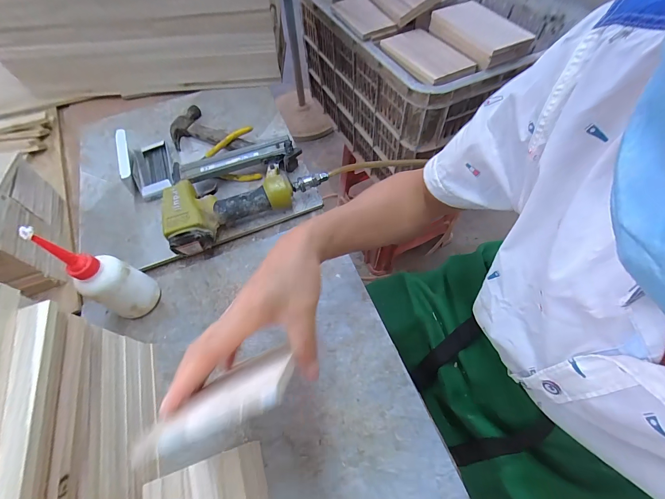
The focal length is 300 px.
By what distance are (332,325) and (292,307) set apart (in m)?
0.19

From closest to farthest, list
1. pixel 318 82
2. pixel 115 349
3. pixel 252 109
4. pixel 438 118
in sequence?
1. pixel 115 349
2. pixel 438 118
3. pixel 252 109
4. pixel 318 82

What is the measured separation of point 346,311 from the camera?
417 millimetres

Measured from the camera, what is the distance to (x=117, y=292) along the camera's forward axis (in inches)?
14.75

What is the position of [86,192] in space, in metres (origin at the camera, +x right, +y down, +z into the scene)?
(-0.453, -0.104, 0.551)

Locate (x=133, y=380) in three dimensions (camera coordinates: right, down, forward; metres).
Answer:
(-0.232, 0.151, 0.347)

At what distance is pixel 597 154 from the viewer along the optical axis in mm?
201

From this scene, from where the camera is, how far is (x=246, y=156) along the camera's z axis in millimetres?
508

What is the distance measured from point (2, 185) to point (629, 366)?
26.83 inches

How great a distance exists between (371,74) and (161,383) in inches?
25.08

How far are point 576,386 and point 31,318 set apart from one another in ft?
1.37

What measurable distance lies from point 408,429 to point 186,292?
0.35 metres

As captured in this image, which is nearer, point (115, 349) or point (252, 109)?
point (115, 349)

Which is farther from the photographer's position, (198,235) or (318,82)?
(318,82)

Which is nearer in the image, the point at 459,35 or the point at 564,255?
the point at 564,255

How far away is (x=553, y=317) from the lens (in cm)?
22.0

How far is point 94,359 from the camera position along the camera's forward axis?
30.3cm

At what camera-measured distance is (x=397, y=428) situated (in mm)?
344

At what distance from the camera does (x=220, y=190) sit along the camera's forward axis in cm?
53.4

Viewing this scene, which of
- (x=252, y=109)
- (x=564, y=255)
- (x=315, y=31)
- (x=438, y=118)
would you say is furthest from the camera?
(x=315, y=31)

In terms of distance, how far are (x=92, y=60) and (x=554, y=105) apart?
81.9cm

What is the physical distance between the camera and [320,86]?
0.87 m

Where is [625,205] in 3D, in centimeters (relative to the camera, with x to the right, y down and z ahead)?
(7.1, -1.1, 7.2)
